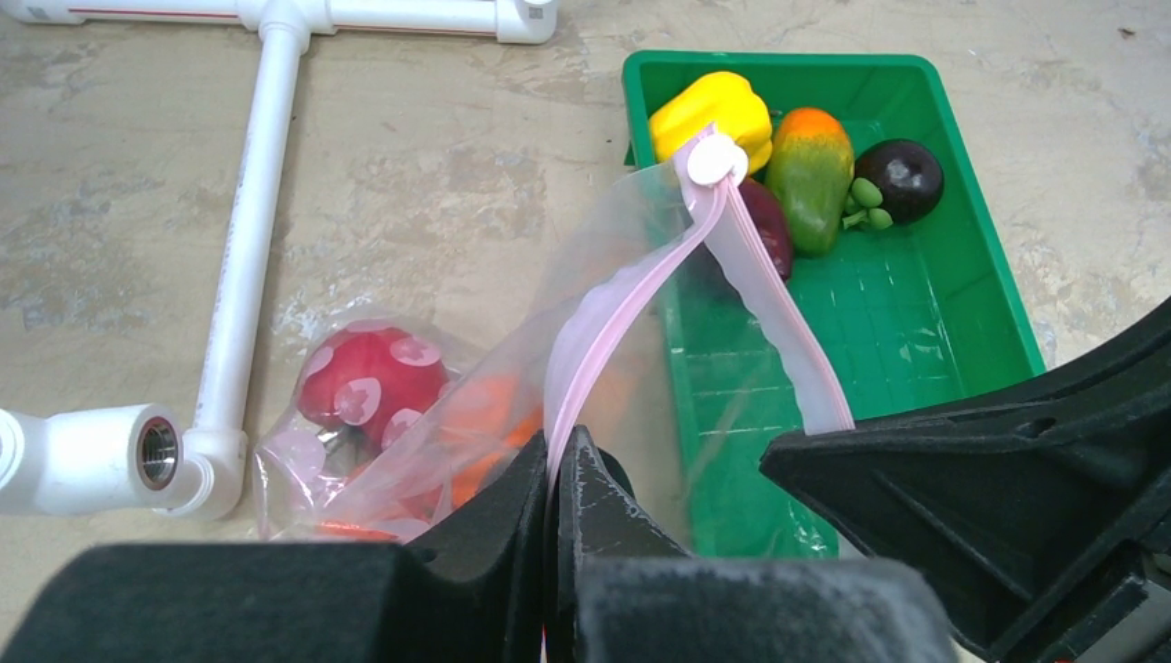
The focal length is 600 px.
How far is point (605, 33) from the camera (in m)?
0.509
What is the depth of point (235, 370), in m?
0.354
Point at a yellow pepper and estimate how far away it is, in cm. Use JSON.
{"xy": [717, 100], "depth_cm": 40.8}
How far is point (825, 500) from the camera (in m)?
0.189
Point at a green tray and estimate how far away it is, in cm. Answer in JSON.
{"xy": [909, 300], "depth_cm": 44.8}
